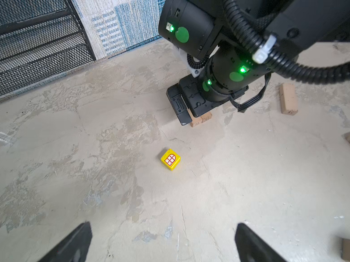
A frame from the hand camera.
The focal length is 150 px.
Hey, is the hand aimed at the yellow cube near column 171, row 160 to within about 40 mm?
no

how much further forward from the gripper tips to the yellow cube near column 171, row 160
(in millimetres) Leave out the unit.
179

